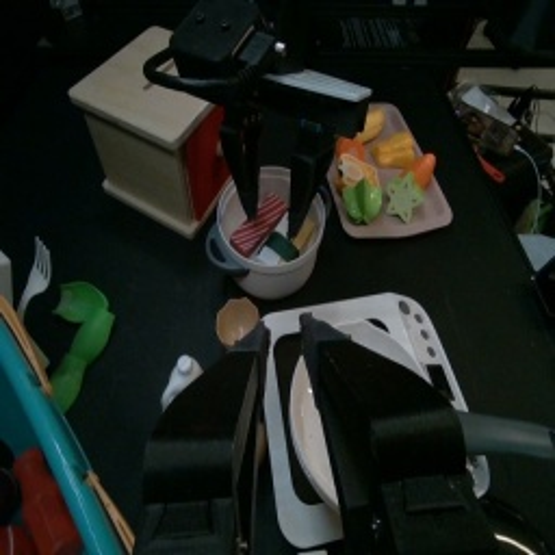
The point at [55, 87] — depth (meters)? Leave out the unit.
0.593
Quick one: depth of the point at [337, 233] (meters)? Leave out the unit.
0.441
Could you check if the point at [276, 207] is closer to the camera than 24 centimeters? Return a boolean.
False
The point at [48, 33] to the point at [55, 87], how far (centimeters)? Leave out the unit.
15.0
